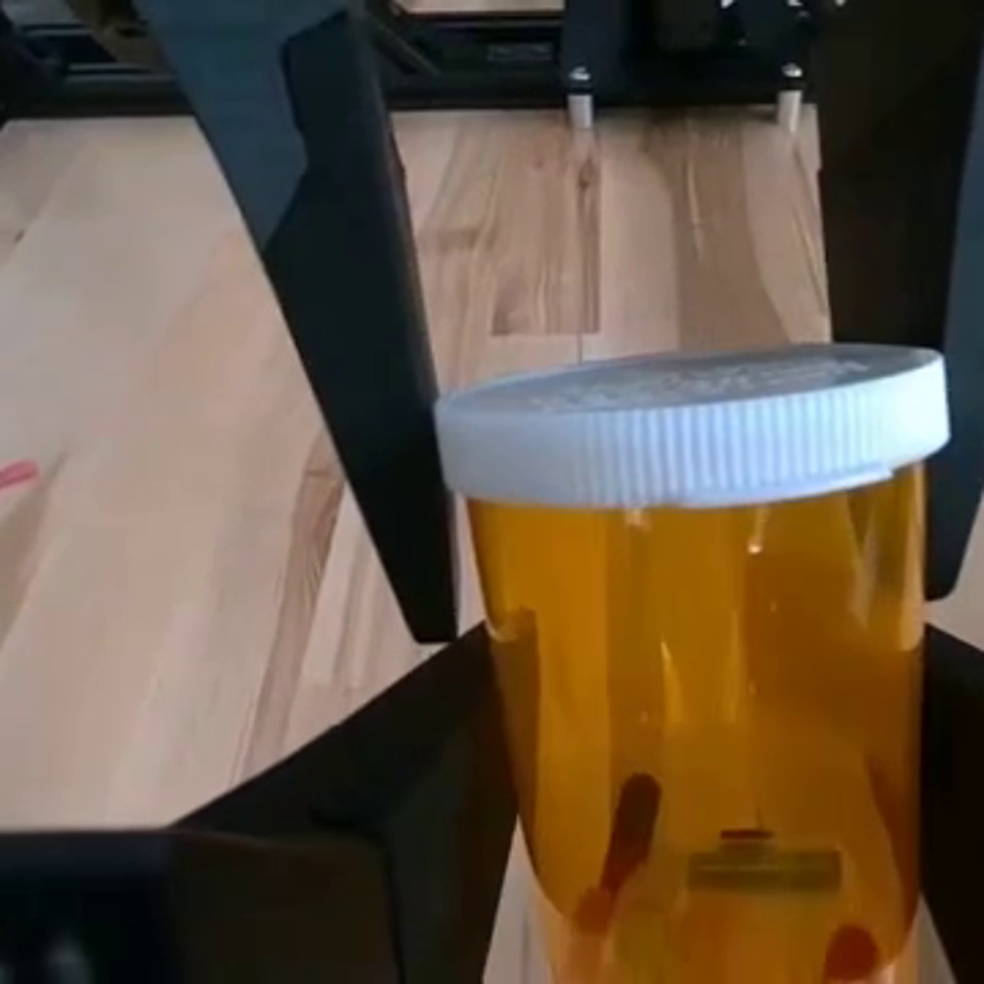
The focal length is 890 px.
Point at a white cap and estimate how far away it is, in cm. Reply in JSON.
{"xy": [736, 427], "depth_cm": 6.8}
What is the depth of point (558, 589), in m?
0.076
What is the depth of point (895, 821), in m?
0.080
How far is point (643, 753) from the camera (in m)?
0.077
